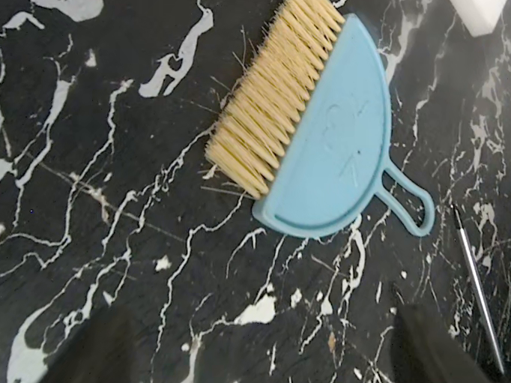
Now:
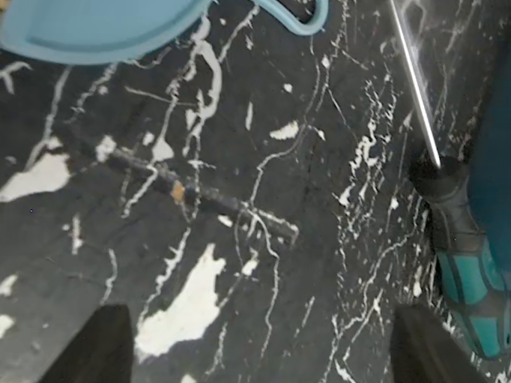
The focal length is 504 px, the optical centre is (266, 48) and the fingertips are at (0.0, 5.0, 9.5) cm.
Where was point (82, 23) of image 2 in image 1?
[299, 209]
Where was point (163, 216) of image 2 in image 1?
[322, 359]
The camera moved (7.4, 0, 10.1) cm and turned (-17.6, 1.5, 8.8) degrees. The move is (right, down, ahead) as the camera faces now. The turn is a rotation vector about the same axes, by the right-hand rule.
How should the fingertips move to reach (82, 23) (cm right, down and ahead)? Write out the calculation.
In image 1: (299, 209)
Lens distortion: small
Corrected for the turn = (299, 209) rotated by (17.6, -1.5, -8.8) degrees = (296, 44)
Parallax in x = 296 - 82 = 214 px
Pixels from centre = 296 - 266 = 30 px
Depth = (focal length * move right - pixels from centre * move ahead) / parallax = (504 * 7.4 - 30 * 10.1) / 214 = (3729.6 - 303) / 214 = 3426.6 / 214 = 16.0 cm
Right of the camera = (x - centre x) * depth / focal length = (82 - 266) * 16.0 / 504 = -5.8 cm
Down from the camera = (y - centre y) * depth / focal length = (23 - 48) * 16.0 / 504 = -0.8 cm
Offset = (right, down, depth) - fingertips = (-5.8, -0.8, 16.0) - (0.0, 5.0, 9.5) = (-5.8, -5.8, 6.5) cm
Between the fingers? no
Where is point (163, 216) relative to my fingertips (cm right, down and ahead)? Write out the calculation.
In image 1: (322, 359)
Lens distortion: small
Corrected for the turn = (322, 359) rotated by (17.6, -1.5, -8.8) degrees = (333, 165)
Parallax in x = 333 - 163 = 170 px
Pixels from centre = 333 - 266 = 67 px
Depth = (focal length * move right - pixels from centre * move ahead) / parallax = (504 * 7.4 - 67 * 10.1) / 170 = (3729.6 - 676.7) / 170 = 3052.9 / 170 = 18.0 cm
Right of the camera ≈ -3.7 cm
Down from the camera ≈ 5.6 cm
Offset = (right, down, depth) - fingertips = (-3.7, 5.6, 18.0) - (0.0, 5.0, 9.5) = (-3.7, 0.6, 8.5) cm
Between the fingers? no
